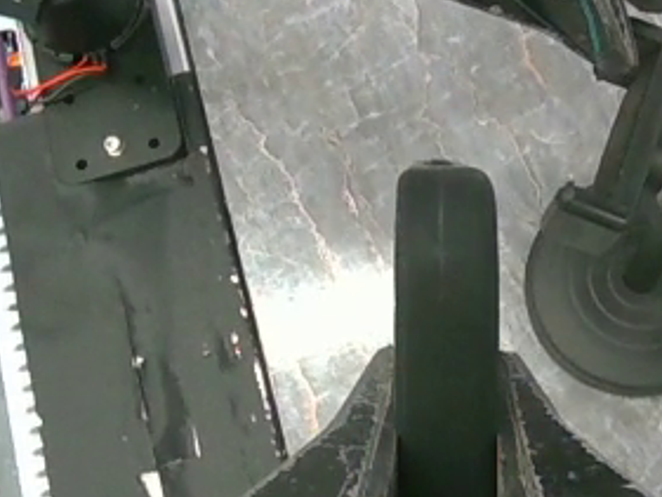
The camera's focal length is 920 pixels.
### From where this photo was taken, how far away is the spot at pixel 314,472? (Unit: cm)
9.6

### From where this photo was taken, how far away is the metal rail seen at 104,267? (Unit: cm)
50.3

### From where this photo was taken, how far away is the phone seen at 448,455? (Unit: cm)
10.6

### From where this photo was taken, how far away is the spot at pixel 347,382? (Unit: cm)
46.7

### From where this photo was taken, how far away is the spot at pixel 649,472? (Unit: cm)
43.0

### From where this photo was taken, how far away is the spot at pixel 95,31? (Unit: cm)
50.7

